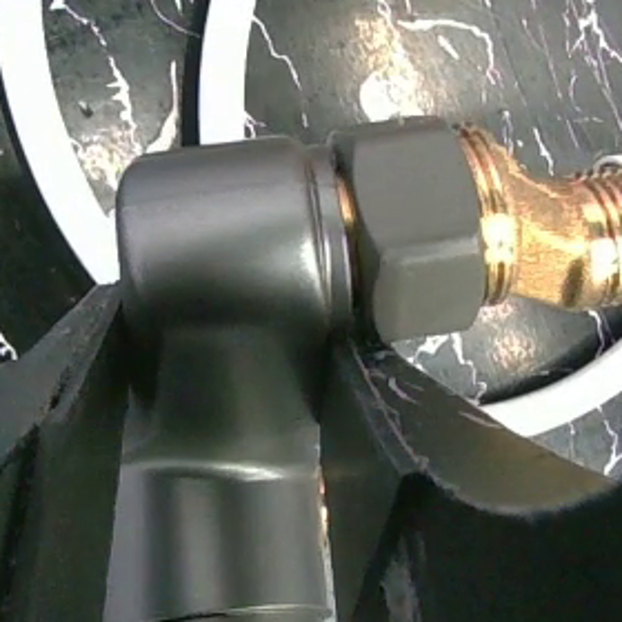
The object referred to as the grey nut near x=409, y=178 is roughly 3 cm long.
